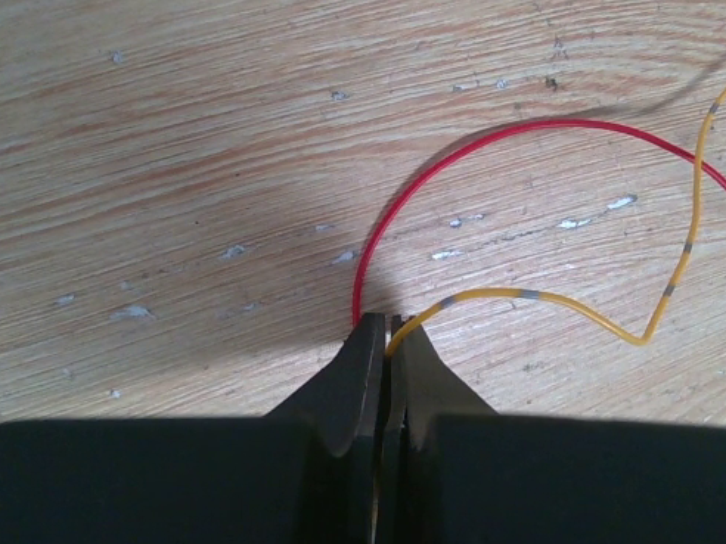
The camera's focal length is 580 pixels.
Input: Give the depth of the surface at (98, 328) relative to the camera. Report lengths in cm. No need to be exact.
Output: 14 cm
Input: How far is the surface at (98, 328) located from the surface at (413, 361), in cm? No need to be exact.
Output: 8 cm
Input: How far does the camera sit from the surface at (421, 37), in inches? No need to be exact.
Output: 5 in
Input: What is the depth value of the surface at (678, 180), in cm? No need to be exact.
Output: 16 cm
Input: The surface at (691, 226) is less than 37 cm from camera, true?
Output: yep
